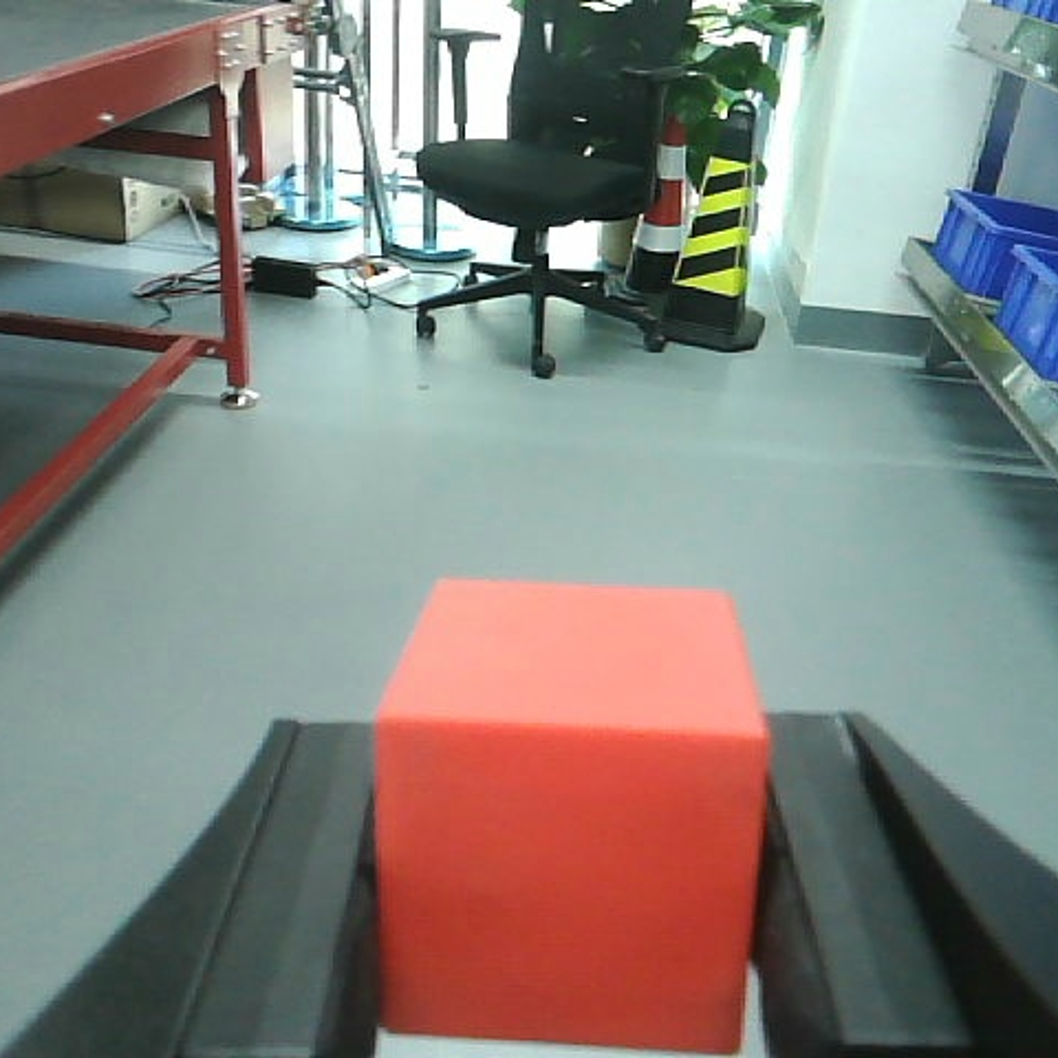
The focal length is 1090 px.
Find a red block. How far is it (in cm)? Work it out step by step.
Location: (571, 765)
Opposite edges: (377, 800), (762, 825)
Size in the image = sqrt((762 - 377)^2 + (825 - 800)^2) = 386 px
Physical size: about 3.2 cm
Distance from the camera = focal length * physical size / size in the image = 1090 * 3.2 / 386 = 9.0 cm
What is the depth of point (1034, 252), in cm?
214.3
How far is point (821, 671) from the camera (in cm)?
175.3
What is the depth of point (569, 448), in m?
2.382
